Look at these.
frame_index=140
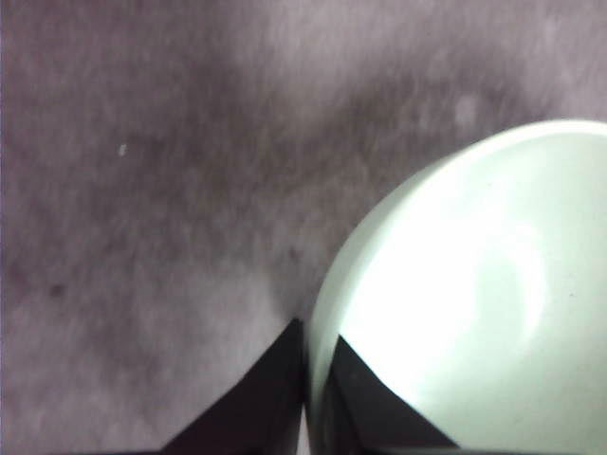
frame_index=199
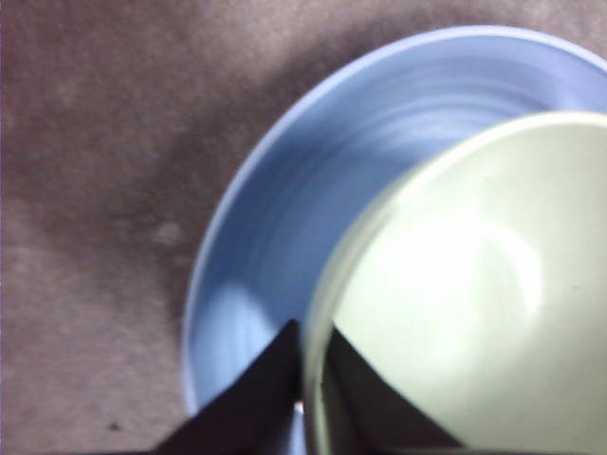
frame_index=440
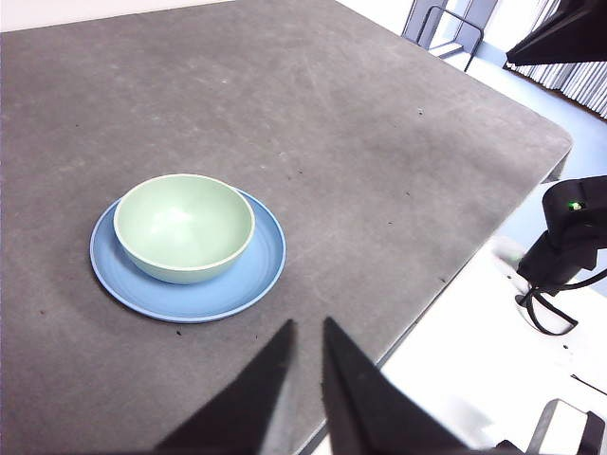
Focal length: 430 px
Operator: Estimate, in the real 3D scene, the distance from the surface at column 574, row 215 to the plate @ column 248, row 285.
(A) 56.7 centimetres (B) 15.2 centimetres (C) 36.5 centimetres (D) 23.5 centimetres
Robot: (C)
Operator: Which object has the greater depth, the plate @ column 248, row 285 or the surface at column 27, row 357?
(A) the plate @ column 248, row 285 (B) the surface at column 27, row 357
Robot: (A)
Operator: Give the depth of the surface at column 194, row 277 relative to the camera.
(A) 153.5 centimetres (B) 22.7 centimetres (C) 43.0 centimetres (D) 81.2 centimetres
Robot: (C)
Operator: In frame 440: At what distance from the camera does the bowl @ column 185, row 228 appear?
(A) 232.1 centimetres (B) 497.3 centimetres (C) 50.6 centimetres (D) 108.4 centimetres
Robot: (C)
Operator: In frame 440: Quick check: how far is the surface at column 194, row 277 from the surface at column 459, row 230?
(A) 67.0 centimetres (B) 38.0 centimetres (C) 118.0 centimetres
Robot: (B)
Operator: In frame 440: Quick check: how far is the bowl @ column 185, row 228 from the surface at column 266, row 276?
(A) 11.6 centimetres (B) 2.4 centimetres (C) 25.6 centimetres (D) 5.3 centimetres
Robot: (A)
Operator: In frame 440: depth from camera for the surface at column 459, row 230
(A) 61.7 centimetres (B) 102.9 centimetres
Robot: (A)
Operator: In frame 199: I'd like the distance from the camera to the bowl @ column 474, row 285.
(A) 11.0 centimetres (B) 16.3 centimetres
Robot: (B)
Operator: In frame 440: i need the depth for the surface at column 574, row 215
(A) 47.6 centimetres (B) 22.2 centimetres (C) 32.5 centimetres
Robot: (A)
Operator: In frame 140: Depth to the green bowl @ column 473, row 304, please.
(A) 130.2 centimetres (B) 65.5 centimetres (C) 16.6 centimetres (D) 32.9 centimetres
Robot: (C)
